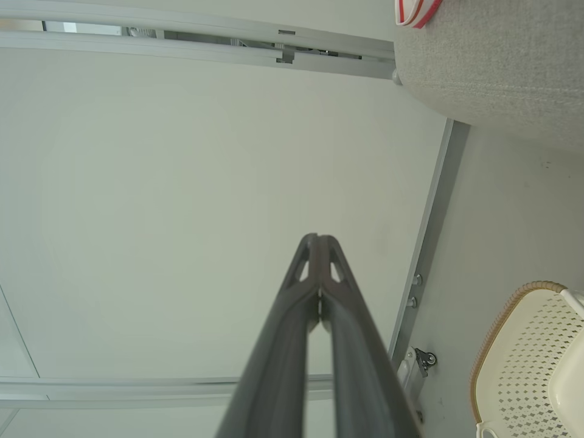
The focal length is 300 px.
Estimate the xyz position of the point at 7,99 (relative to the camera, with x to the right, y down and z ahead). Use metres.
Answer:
(-0.617, -0.260, 0.649)

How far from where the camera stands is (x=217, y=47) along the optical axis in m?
0.632

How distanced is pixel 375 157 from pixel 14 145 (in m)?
0.845

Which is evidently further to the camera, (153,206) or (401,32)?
(153,206)

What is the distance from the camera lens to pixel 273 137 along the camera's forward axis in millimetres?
708

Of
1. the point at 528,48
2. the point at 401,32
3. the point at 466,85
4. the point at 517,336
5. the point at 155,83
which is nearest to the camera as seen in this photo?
the point at 528,48

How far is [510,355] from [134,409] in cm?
100.4

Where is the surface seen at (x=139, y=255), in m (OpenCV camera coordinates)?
(-0.404, 0.097, 0.814)

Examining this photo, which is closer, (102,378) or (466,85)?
(466,85)

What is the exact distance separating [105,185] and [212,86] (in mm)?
355

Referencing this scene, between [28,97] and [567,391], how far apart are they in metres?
1.166

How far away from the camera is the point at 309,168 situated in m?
0.741

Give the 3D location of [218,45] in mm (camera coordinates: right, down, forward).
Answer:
(-155, -366, 631)

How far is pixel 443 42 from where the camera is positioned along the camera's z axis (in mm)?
269

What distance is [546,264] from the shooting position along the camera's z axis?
500 mm

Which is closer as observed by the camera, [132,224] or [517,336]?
[517,336]

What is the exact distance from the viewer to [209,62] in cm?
64.3

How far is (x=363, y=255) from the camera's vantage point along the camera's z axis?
33.42 inches

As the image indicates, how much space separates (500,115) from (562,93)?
7.9cm

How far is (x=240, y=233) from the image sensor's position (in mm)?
805

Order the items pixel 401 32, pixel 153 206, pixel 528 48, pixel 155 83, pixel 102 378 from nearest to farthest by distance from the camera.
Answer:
pixel 528 48 → pixel 401 32 → pixel 155 83 → pixel 153 206 → pixel 102 378

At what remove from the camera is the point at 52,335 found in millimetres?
910

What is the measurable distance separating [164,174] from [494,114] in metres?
0.683
